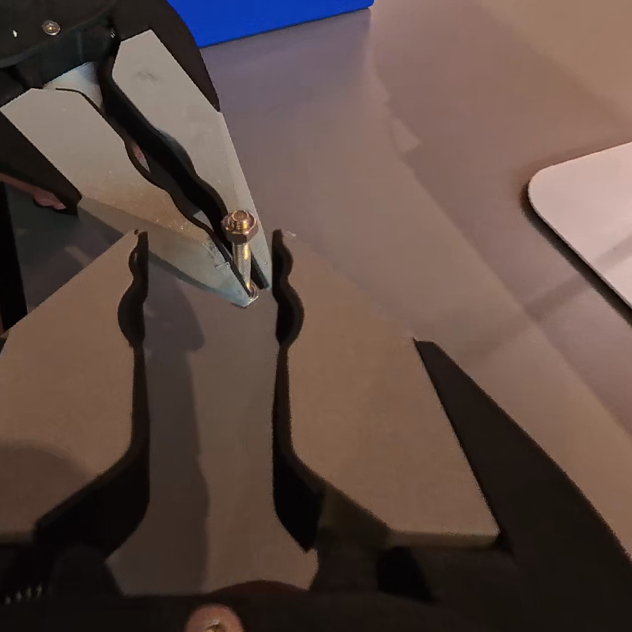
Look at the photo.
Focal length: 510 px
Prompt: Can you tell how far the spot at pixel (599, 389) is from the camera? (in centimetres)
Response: Roughly 25.3 cm from the viewpoint.

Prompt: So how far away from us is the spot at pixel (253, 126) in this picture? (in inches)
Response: Close to 12.5 in.

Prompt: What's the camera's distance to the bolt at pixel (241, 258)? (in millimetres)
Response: Depth: 161 mm.

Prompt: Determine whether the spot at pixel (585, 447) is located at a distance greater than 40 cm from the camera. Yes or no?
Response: No

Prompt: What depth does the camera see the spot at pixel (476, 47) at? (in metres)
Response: Looks like 0.393 m.

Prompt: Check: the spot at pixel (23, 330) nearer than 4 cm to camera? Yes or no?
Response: No

